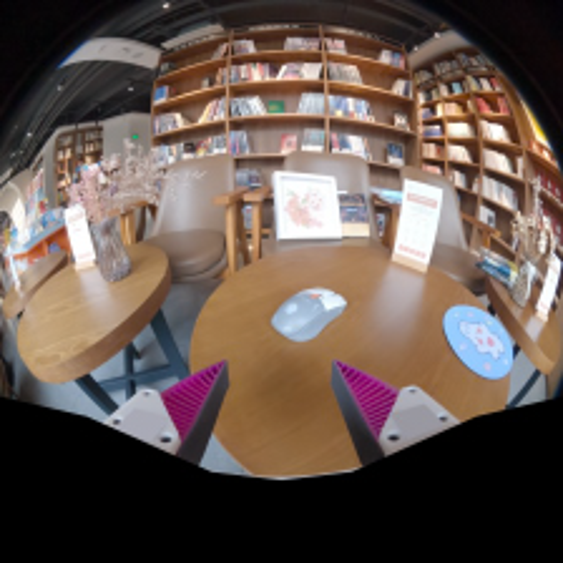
Q: Can you tell how far the mouse is from the camera? (in inches) Roughly is fine.
A: 12
Q: the mouse broader than 2 inches
Yes or no?
A: yes
